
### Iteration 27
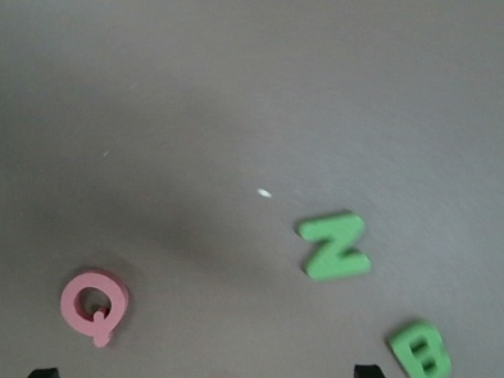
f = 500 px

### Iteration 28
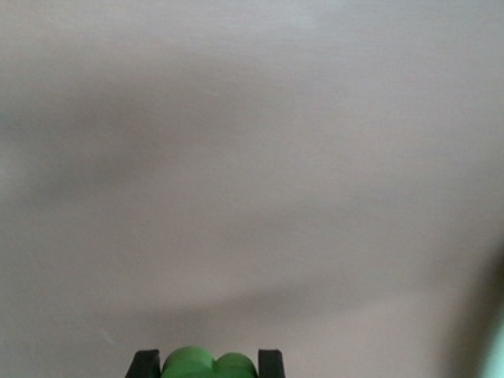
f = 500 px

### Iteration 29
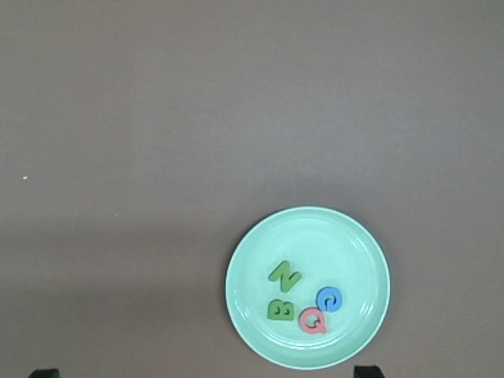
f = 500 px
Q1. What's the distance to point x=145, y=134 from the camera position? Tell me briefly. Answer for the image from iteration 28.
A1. Roughly 18.2 centimetres.

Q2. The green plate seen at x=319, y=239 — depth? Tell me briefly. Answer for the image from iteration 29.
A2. Roughly 61.1 centimetres from the viewpoint.

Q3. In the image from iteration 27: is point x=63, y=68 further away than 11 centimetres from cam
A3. yes

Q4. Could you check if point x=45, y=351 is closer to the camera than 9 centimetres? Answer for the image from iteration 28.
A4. no

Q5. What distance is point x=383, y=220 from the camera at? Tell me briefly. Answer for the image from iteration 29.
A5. Point x=383, y=220 sits about 61.8 centimetres away.

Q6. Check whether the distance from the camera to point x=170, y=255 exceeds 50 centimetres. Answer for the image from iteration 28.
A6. no

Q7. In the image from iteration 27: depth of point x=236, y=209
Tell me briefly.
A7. Its depth is about 25.4 centimetres.

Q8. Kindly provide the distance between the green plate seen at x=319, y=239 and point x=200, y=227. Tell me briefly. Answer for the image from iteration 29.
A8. Somewhere around 14.7 centimetres.

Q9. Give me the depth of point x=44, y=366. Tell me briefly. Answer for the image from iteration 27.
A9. Point x=44, y=366 sits about 25.6 centimetres away.

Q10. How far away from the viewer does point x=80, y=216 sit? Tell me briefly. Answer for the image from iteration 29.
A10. I'd say 60.4 centimetres.

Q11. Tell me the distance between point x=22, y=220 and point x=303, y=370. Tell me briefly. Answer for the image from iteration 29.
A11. roughly 39.6 centimetres

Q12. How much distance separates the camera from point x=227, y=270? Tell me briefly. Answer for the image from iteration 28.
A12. The depth is 20.0 centimetres.

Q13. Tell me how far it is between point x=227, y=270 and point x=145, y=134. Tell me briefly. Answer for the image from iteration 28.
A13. About 6.3 centimetres apart.

